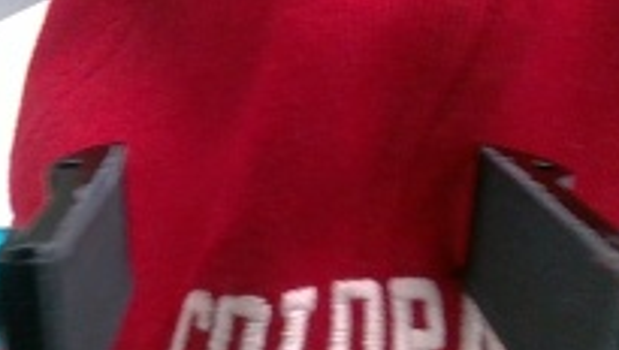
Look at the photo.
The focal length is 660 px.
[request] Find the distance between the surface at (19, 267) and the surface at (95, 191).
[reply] 17 mm
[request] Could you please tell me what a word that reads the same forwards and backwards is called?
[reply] It is called a palindrome.
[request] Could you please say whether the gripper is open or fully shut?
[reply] The gripper is open, with its two fingers apart.
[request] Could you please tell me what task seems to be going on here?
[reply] Handling a red fabric item
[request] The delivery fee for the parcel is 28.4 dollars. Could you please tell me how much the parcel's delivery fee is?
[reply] The delivery fee is 28.4 dollars.
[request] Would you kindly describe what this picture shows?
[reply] A blurry close-up shows red fabric with white lettering along the bottom, with a dark gripper finger on either side.
